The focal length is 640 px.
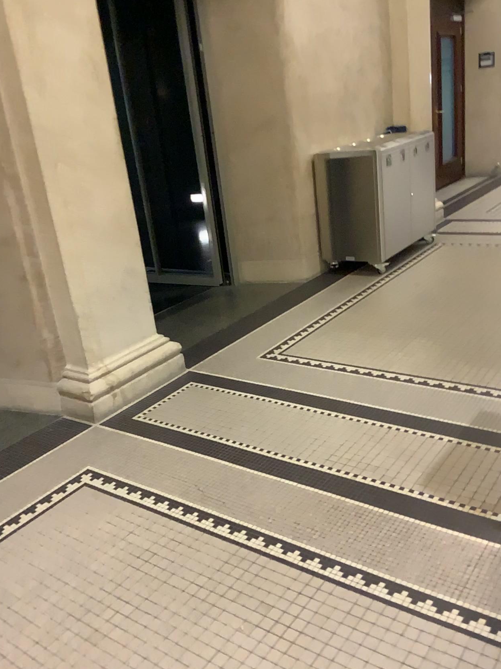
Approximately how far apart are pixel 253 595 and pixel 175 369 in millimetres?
1907

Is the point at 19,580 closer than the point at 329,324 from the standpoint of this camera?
Yes

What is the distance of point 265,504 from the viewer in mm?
2500

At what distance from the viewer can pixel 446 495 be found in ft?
7.86

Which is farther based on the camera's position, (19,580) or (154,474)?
(154,474)

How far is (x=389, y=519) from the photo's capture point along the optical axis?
90.8 inches

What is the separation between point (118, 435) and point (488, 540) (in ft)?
5.92

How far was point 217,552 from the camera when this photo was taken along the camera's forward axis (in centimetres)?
226

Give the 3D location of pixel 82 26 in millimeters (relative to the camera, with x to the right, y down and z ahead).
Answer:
(-817, -1498, 3099)

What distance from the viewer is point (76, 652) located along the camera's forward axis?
75.8 inches

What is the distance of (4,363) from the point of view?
3.55 metres

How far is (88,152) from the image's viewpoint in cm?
325

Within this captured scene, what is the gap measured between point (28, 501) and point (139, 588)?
2.68ft

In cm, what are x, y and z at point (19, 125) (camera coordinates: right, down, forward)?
(-108, -97, 298)

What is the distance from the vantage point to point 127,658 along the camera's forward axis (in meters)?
1.88

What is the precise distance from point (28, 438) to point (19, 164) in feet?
4.50

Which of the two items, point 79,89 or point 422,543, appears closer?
point 422,543

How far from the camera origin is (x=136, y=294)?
368 cm

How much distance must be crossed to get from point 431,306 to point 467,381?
1.20m

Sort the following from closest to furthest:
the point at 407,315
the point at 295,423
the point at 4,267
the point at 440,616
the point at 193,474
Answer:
the point at 440,616, the point at 193,474, the point at 295,423, the point at 4,267, the point at 407,315

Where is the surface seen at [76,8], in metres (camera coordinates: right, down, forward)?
(-0.84, -1.57, 3.07)

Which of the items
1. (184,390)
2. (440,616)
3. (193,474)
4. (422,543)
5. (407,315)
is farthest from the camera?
(407,315)

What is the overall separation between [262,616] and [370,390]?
1.54 meters
